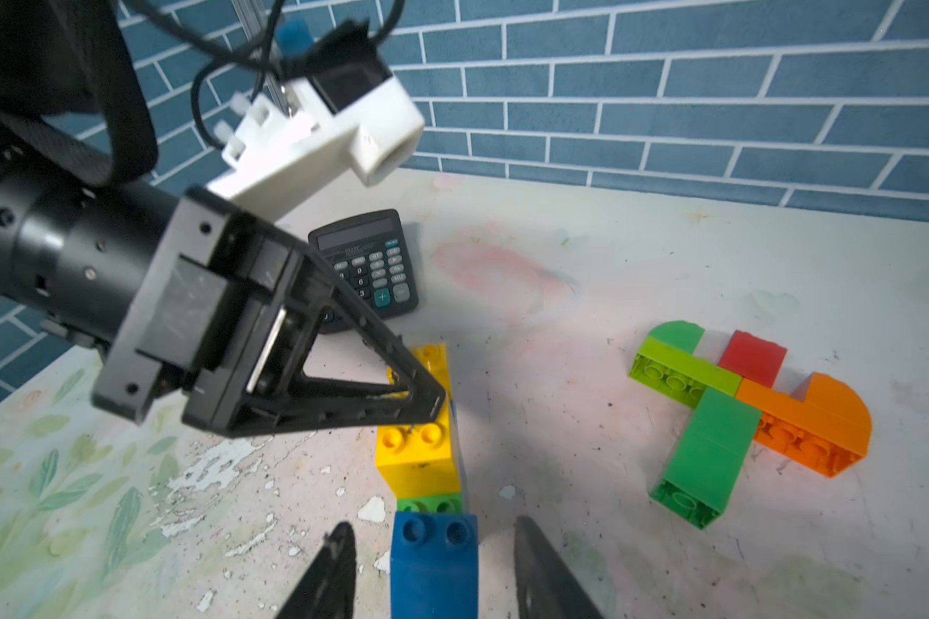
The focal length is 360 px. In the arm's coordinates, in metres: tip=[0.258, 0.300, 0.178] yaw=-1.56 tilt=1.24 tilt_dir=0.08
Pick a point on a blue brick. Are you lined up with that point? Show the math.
Blue brick: pixel (433, 577)
Going straight down, the gripper lands at: (450, 575)
Offset right in the picture ≈ -0.006 m
Offset up in the picture ≈ 0.000 m
Picture right, in the arm's axes = (cos(yaw), sin(yaw)) = (cos(-1.56), sin(-1.56)) = (0.011, -1.000)
Picture up, in the arm's axes = (-sin(yaw), cos(yaw)) = (1.000, 0.011)
Move = offset right × picture right + offset up × picture up = -0.006 × (0.011, -1.000) + 0.000 × (1.000, 0.011) = (0.000, 0.006) m
Target = tip + move = (0.258, 0.300) + (0.000, 0.006) = (0.258, 0.306) m
Length of the move = √(0.000² + 0.006²) = 0.006 m
Lined up (within 0.02 m)? 0.006 < 0.02, so yes
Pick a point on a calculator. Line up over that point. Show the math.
Calculator: pixel (368, 264)
Going straight down, the gripper lands at: (450, 575)
Offset right in the picture ≈ -0.099 m
Offset up in the picture ≈ 0.321 m
Picture right, in the arm's axes = (cos(yaw), sin(yaw)) = (cos(-1.56), sin(-1.56)) = (0.011, -1.000)
Picture up, in the arm's axes = (-sin(yaw), cos(yaw)) = (1.000, 0.011)
Move = offset right × picture right + offset up × picture up = -0.099 × (0.011, -1.000) + 0.321 × (1.000, 0.011) = (0.320, 0.103) m
Target = tip + move = (0.258, 0.300) + (0.320, 0.103) = (0.578, 0.403) m
Length of the move = √(0.320² + 0.103²) = 0.336 m
Lined up already (within 0.02 m)? 0.336 ≥ 0.02, so no
